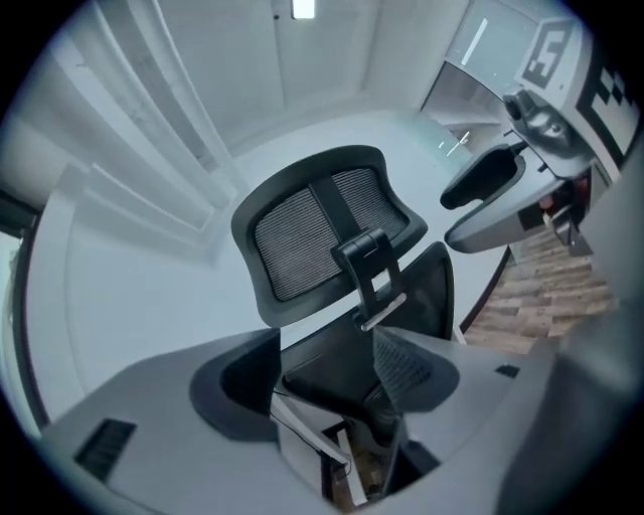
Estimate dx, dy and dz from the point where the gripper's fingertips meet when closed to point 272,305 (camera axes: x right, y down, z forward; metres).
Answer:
(-0.086, 0.020, 0.102)

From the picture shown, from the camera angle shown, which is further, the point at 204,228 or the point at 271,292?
the point at 204,228

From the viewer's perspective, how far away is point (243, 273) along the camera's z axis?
949mm

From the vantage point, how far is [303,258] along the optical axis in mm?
210

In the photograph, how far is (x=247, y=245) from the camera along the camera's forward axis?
21.0 centimetres

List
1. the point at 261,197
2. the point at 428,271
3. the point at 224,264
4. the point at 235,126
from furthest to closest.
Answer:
the point at 235,126 > the point at 224,264 > the point at 428,271 > the point at 261,197

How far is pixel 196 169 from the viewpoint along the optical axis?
0.704 meters

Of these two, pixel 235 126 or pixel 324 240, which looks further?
pixel 235 126

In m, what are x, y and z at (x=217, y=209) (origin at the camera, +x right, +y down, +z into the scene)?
(-0.893, -0.389, 1.089)

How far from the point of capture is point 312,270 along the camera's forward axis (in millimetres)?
211

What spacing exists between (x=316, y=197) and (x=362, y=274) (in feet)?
0.362

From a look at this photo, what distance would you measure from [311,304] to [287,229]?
10.6 centimetres

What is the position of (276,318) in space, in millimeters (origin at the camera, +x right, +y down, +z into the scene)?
(-70, 90, 204)

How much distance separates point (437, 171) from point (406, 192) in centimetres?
64.8

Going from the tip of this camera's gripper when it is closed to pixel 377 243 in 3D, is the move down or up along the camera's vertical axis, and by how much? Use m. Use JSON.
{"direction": "up", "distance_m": 0.067}

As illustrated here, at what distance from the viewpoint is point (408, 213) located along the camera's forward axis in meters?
0.264

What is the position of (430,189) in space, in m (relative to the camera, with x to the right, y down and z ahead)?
(0.989, -0.625, 1.189)

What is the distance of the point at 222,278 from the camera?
3.089 ft

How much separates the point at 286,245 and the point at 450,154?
8.093 feet

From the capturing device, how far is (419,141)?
1.435m

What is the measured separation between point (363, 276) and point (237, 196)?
1.332 m

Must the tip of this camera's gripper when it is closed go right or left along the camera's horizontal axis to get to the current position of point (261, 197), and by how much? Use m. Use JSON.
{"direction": "left", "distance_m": 0.087}

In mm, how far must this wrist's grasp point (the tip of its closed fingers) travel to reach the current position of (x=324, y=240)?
120

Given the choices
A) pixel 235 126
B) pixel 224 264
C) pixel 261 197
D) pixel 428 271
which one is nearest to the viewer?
pixel 261 197

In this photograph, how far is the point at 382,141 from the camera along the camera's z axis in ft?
4.461

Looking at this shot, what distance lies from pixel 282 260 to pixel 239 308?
2.933ft

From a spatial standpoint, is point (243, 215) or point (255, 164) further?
point (255, 164)
